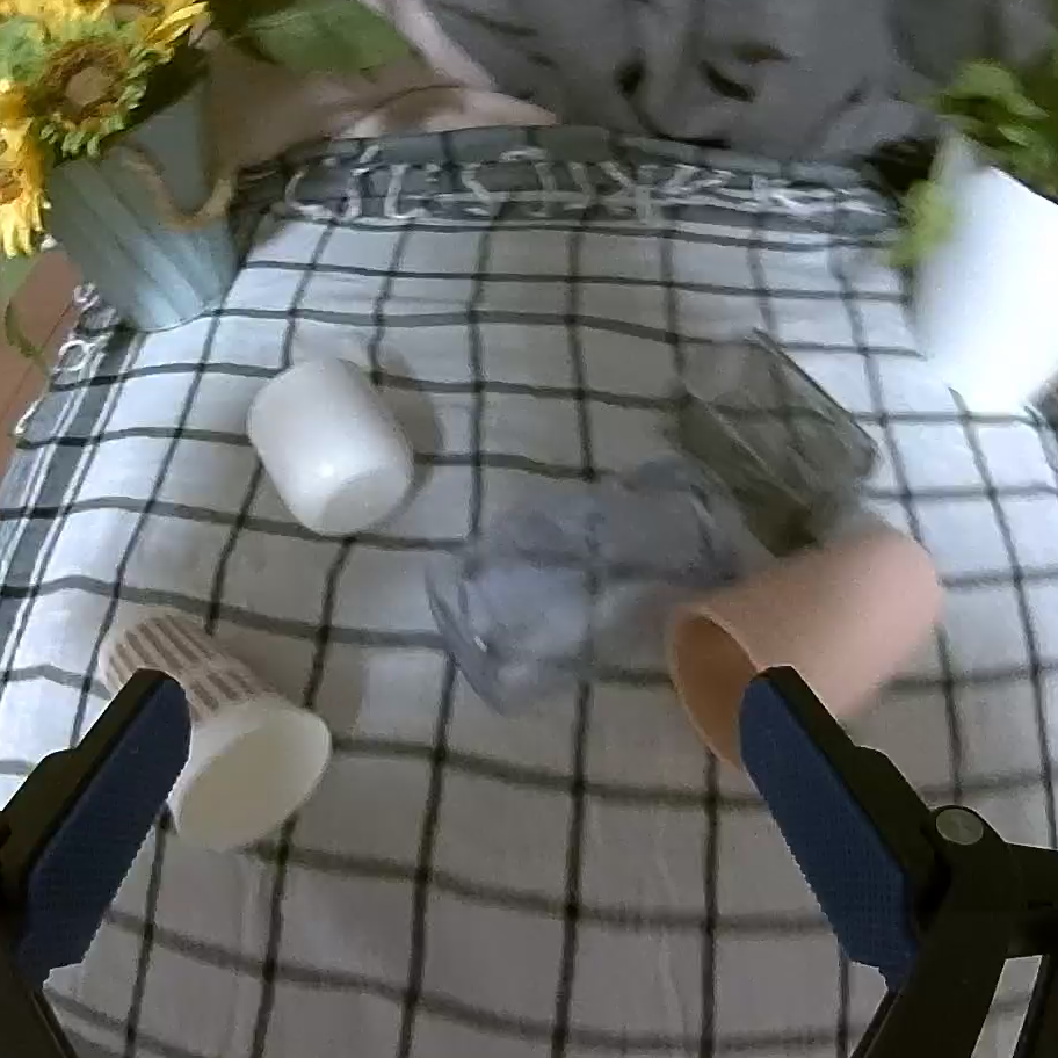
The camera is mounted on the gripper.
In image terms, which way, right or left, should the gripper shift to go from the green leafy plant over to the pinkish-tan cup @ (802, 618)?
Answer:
Left.
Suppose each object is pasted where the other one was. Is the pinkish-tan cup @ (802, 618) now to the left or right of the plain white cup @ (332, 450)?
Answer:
Left.
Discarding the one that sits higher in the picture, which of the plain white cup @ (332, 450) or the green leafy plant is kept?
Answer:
The plain white cup.
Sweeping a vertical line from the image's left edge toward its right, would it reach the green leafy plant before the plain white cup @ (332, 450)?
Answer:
No.
